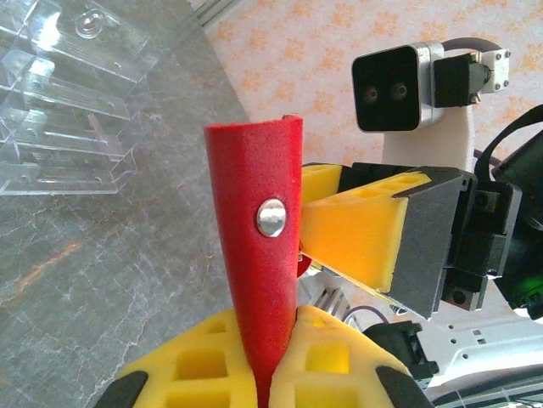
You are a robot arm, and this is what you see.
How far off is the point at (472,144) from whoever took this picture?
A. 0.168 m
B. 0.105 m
A.
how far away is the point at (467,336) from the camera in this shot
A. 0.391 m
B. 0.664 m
A.
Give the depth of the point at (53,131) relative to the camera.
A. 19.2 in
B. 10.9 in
B.
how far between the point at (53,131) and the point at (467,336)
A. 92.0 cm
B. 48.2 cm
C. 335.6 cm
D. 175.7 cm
B.
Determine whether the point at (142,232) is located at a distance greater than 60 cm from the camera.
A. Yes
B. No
B.
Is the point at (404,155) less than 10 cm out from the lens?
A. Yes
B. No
B.
